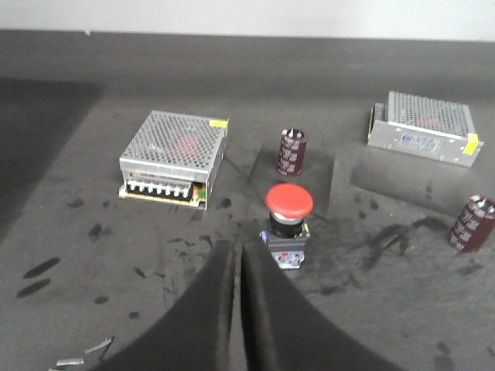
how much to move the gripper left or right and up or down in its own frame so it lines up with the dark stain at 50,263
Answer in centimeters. Move 16.4 centimeters to the left and 13.2 centimeters down.
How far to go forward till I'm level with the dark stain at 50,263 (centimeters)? Close to 19.0 centimeters.
